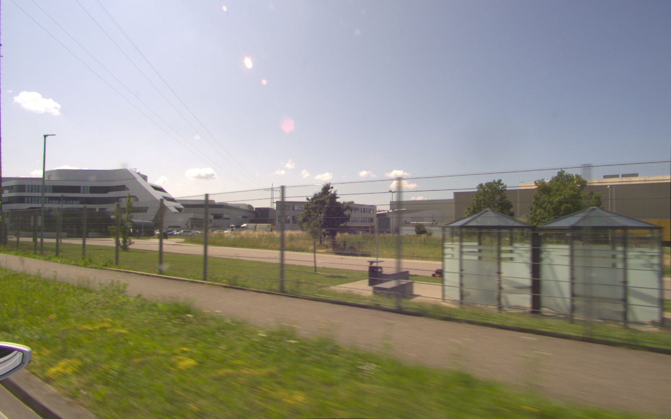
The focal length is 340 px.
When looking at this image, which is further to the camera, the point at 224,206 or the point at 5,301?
the point at 224,206

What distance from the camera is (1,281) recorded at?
7583 mm

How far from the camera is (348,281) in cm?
1488

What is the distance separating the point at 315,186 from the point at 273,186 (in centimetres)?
110

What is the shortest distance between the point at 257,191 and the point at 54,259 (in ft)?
35.2

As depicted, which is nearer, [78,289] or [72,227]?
[78,289]

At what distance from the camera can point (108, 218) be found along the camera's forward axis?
11273 millimetres

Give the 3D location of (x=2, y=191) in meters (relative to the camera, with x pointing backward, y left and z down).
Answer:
(-47.67, 46.26, -3.30)

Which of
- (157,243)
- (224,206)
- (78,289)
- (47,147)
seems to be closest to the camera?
(78,289)

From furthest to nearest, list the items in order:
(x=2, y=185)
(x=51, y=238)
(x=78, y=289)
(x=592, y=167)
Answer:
(x=2, y=185) > (x=51, y=238) > (x=78, y=289) > (x=592, y=167)

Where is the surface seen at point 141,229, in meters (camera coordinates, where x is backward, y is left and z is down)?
(-10.02, 5.69, 0.37)

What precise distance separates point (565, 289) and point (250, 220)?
26.6 feet

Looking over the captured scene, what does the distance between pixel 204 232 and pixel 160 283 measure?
4.93 ft

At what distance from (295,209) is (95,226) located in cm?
906

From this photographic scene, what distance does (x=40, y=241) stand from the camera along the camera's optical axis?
1484cm

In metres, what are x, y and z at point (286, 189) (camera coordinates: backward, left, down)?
(-7.00, 1.01, -0.52)

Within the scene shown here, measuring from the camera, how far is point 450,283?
10889mm

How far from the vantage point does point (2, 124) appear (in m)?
47.6

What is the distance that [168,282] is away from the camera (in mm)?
8158

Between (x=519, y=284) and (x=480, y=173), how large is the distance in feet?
19.9

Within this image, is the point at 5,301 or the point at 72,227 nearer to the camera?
the point at 5,301

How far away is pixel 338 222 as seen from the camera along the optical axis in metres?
32.6

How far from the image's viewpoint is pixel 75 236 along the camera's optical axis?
41.8ft
